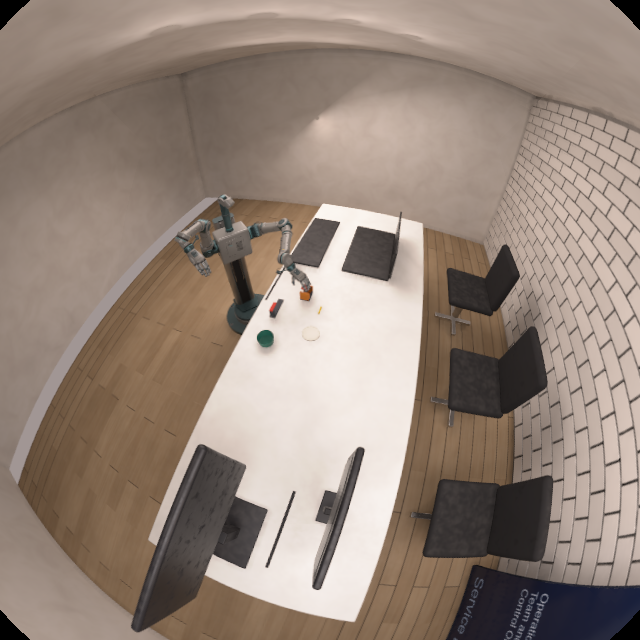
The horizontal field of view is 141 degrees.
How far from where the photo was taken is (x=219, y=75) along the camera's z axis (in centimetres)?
254.8

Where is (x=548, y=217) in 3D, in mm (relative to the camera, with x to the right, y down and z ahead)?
(2346, -1052, 1791)

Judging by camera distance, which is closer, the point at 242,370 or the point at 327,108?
the point at 242,370

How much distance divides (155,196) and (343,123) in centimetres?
314.0

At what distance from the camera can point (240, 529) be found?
3.026 feet

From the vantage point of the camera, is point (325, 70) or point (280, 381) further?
point (325, 70)

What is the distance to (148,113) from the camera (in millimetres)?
2422

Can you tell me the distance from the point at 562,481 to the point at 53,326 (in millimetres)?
5320

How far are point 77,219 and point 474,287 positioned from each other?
4.71m

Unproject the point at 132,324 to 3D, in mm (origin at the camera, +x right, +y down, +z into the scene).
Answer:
(-2289, 55, 2607)

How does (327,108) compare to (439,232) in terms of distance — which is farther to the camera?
(439,232)

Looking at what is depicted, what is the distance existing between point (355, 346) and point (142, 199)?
3916 millimetres

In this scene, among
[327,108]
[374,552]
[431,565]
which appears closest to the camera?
[374,552]

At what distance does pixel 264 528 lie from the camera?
0.95m

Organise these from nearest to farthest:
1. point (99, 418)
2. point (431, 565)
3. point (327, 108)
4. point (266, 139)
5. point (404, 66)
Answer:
1. point (431, 565)
2. point (99, 418)
3. point (404, 66)
4. point (327, 108)
5. point (266, 139)

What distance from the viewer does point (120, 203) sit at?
2716 millimetres

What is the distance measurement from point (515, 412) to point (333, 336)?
6.524 ft

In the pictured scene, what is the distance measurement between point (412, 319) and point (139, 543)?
9.525ft

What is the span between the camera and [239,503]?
101.1cm

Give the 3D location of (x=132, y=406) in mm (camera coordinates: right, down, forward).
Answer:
(-1843, 850, 1997)

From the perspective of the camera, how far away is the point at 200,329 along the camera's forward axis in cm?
258.1

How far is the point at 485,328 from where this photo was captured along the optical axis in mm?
2615

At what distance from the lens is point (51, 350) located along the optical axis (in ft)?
6.82
